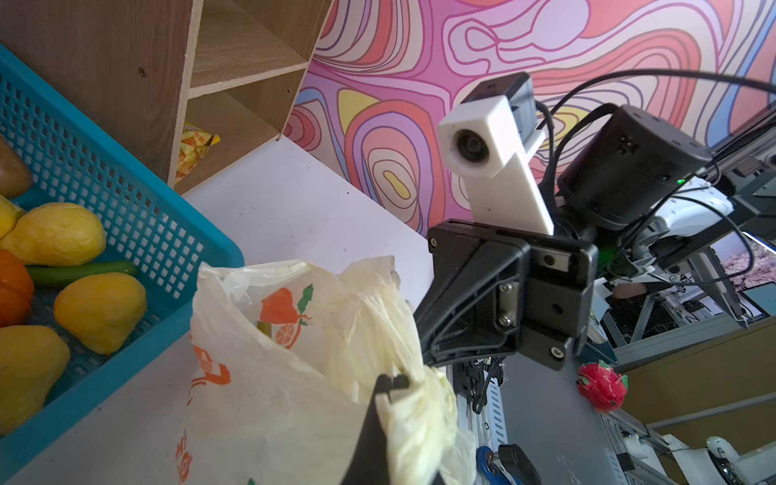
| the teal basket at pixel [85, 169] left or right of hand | Left |
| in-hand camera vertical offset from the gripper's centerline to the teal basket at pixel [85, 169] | Up by 2.5 cm |
